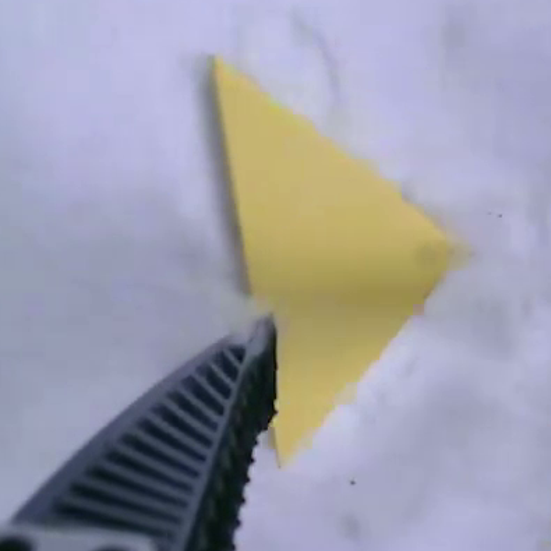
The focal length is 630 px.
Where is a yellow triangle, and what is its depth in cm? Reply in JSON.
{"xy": [345, 260], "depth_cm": 14.4}
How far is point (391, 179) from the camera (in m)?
0.141
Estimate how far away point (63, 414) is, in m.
0.154
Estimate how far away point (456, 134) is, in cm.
13.9
